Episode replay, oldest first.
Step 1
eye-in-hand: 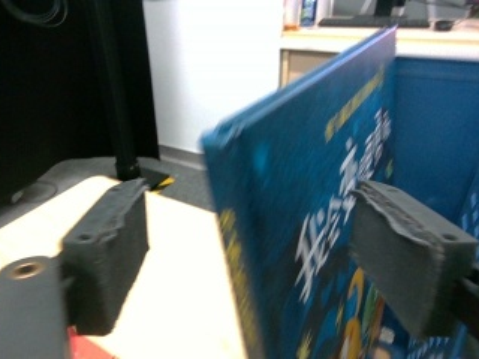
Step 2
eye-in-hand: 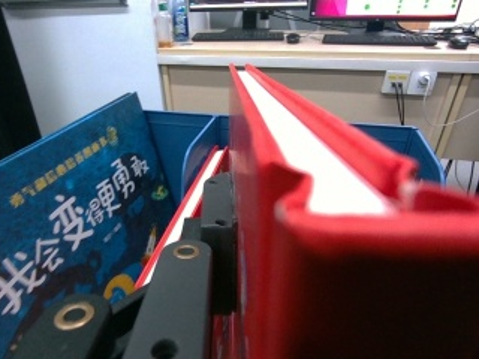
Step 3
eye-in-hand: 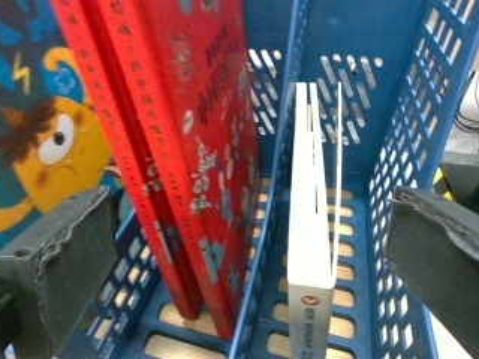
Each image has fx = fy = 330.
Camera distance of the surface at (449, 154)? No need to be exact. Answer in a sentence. Judging by eye, the surface at (449, 154) is 1392 millimetres from the camera.
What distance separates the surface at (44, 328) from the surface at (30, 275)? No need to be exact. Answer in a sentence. The real-world distance between the surface at (44, 328) and the surface at (30, 275) is approximately 12 millimetres.
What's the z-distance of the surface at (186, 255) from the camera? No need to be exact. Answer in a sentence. The surface at (186, 255) appears at a camera distance of 203 millimetres.
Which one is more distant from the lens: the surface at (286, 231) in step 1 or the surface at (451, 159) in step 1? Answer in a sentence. Of the surface at (286, 231) in step 1 and the surface at (451, 159) in step 1, the more remote from the camera is the surface at (451, 159) in step 1.
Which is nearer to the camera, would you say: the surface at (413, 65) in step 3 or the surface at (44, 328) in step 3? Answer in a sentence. Of the surface at (413, 65) in step 3 and the surface at (44, 328) in step 3, nearest the camera position is the surface at (44, 328) in step 3.
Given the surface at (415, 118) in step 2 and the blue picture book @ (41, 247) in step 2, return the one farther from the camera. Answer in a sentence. When the surface at (415, 118) in step 2 and the blue picture book @ (41, 247) in step 2 are compared by camera distance, the farther is the surface at (415, 118) in step 2.
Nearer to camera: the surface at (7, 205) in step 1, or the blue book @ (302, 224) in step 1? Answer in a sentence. Checking the surface at (7, 205) in step 1 against the blue book @ (302, 224) in step 1, the one with less depth is the blue book @ (302, 224) in step 1.
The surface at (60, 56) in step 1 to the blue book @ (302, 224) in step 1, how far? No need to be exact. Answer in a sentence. The vector from the surface at (60, 56) in step 1 to the blue book @ (302, 224) in step 1 has a length of 1630 millimetres.
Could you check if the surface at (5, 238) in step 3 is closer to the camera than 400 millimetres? yes
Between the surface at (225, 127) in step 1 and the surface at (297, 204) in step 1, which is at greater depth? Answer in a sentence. Checking the surface at (225, 127) in step 1 against the surface at (297, 204) in step 1, the farther from the camera turns out to be the surface at (297, 204) in step 1.
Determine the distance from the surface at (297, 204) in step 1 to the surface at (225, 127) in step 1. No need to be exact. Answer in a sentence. From the surface at (297, 204) in step 1 to the surface at (225, 127) in step 1 it is 44 millimetres.
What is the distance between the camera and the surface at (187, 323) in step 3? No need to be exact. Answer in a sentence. The surface at (187, 323) in step 3 sits 236 millimetres from the camera.
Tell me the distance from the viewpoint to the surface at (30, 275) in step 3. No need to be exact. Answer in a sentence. The depth at the surface at (30, 275) in step 3 is 57 millimetres.
